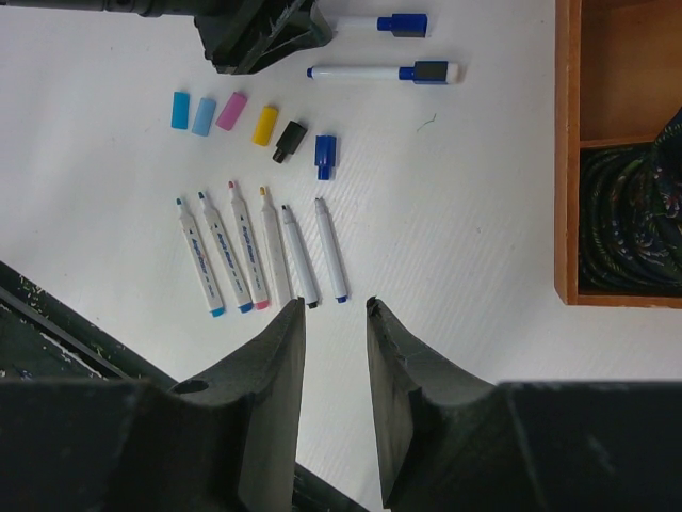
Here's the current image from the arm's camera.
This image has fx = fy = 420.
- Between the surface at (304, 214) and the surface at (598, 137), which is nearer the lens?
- The surface at (598, 137)
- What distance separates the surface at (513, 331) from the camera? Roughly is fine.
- 29 cm
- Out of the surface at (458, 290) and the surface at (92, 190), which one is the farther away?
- The surface at (92, 190)
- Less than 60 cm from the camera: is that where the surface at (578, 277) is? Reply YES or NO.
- YES
